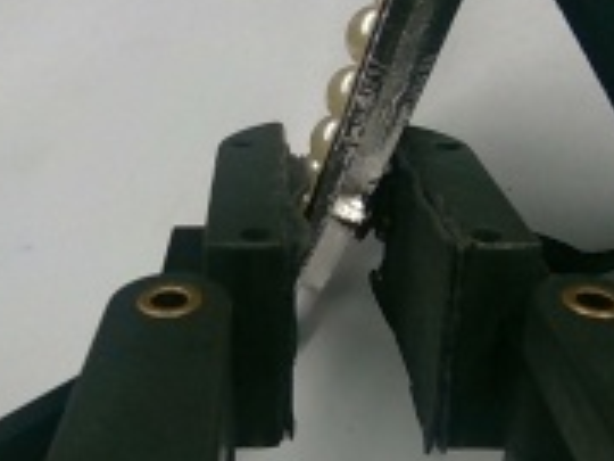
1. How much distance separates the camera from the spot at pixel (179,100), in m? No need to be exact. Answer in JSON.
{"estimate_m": 0.26}
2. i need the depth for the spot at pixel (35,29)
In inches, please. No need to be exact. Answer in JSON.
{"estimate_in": 12}
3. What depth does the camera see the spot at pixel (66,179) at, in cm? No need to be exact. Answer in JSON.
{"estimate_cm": 25}
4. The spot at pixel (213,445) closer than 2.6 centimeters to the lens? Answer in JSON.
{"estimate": false}
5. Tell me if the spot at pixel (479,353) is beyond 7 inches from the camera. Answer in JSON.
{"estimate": false}
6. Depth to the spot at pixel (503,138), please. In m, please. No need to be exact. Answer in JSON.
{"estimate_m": 0.22}
